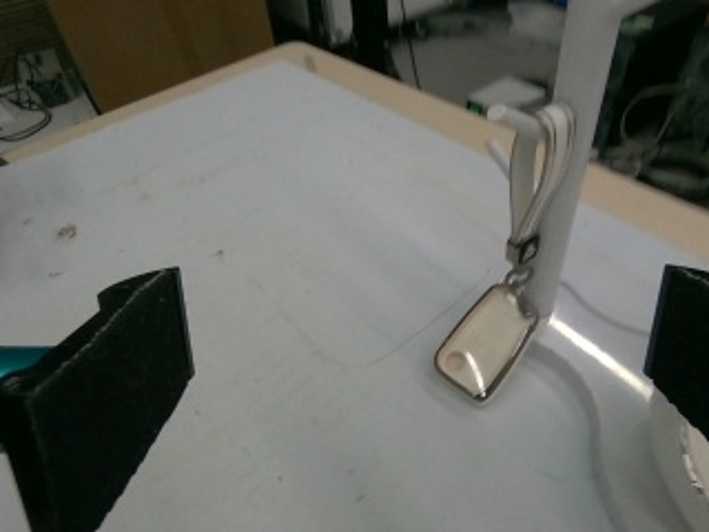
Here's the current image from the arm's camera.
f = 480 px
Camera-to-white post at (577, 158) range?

Around 0.217 meters

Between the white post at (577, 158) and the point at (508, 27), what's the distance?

Around 2.557 meters

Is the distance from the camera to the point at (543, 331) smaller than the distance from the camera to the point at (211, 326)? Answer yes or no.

Yes

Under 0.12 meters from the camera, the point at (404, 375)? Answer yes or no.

No

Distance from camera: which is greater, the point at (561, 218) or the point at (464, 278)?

The point at (464, 278)

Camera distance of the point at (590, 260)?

Around 0.330 meters

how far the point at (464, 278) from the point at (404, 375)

Around 0.089 meters

